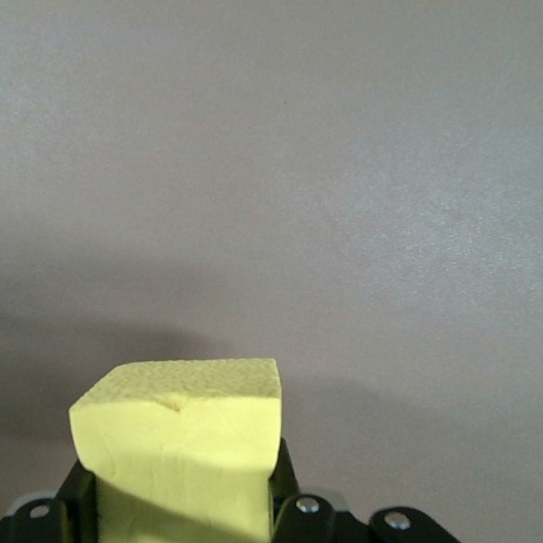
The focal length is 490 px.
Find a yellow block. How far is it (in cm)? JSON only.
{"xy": [178, 438], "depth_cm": 12.7}
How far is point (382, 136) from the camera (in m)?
0.25
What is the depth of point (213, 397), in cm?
12.7
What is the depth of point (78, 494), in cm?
12.3
